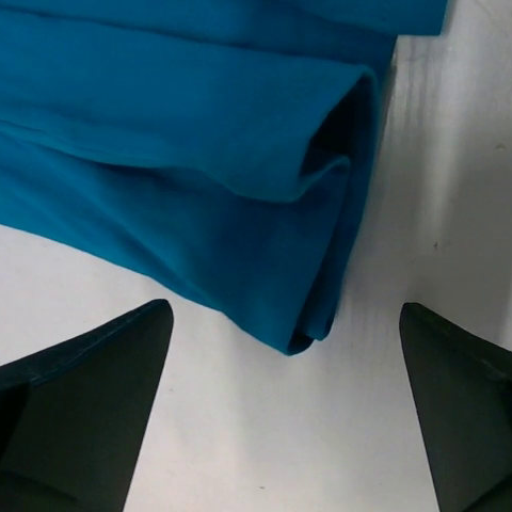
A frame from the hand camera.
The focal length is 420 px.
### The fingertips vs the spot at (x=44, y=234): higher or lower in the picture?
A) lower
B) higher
A) lower

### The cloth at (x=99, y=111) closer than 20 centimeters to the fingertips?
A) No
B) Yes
B) Yes

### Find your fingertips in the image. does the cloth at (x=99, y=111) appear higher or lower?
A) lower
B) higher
B) higher

